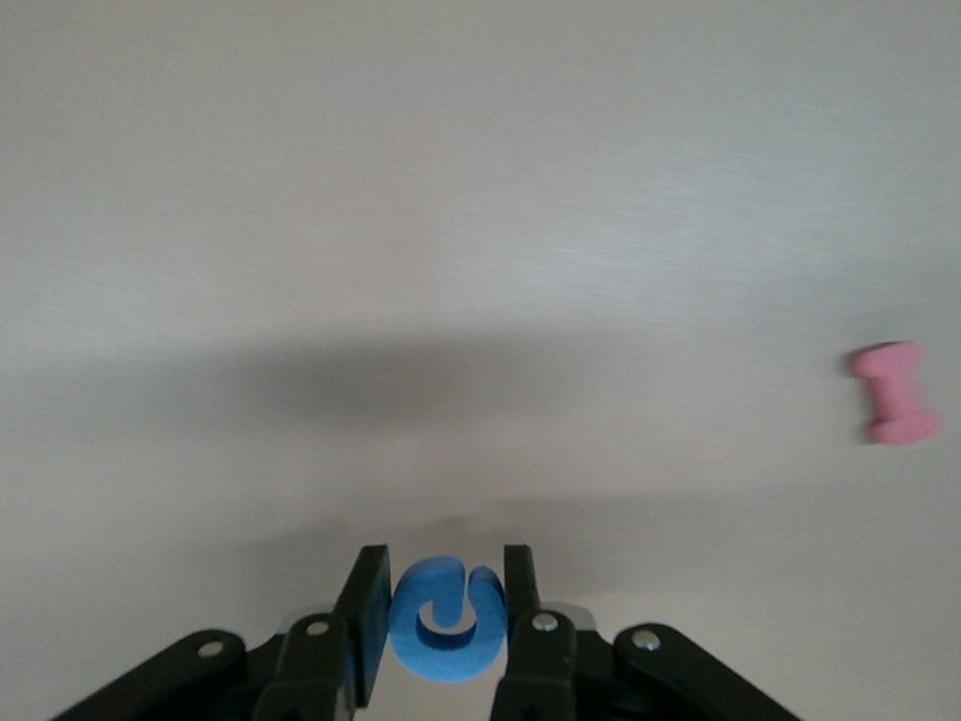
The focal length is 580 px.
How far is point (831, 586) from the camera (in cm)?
18.7
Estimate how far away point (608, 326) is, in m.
0.182
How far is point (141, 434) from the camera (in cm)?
19.1
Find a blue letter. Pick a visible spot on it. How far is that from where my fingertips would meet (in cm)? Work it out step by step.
Where the fingertips would meet: at (445, 574), depth ≈ 16.4 cm
Blue letter: at (442, 621), depth ≈ 14.8 cm
Forward = object depth - fingertip depth = 14.8 - 16.4 = -1.6 cm
Right of the fingertips ≈ 0.0 cm
Down from the fingertips ≈ 0.6 cm
Distance = √(forward² + right² + down²) = √((-1.6)² + 0.0² + 0.6²) = 1.7 cm
